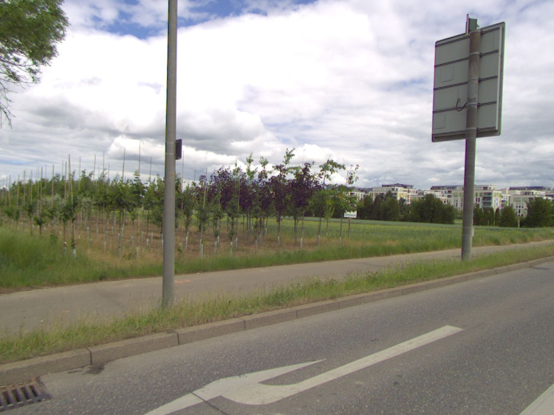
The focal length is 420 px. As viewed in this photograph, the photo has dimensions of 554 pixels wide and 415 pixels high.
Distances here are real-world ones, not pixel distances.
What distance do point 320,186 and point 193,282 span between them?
1375cm

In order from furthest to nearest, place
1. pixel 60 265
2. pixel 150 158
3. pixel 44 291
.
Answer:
pixel 150 158
pixel 60 265
pixel 44 291

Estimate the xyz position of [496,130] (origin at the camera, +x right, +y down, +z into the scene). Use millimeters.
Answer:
(7076, -2382, 14172)

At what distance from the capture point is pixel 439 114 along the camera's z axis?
50.2 ft

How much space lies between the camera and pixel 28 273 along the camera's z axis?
10813mm

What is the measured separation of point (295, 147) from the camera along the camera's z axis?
29276 mm

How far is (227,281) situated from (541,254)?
11.1m

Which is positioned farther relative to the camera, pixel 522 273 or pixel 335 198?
pixel 335 198

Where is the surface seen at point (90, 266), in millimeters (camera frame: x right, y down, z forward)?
(-5354, 1632, 11577)

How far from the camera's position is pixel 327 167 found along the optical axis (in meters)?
27.2

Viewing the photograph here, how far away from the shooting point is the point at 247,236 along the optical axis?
106ft

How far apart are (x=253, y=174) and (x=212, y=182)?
3299 millimetres

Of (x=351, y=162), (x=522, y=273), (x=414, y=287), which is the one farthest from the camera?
(x=351, y=162)

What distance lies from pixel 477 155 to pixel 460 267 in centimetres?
500

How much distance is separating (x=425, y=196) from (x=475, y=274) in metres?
69.1

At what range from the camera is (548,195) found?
6373 centimetres

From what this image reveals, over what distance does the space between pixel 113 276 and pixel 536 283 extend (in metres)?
10.6

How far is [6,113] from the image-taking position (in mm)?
8465

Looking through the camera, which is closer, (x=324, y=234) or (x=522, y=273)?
(x=522, y=273)

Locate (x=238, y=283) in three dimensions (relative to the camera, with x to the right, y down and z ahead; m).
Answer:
(-1.08, 2.01, 11.42)

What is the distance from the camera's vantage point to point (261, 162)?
101 feet

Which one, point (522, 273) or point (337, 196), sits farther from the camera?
point (337, 196)

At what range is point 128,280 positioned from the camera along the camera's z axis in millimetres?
11249
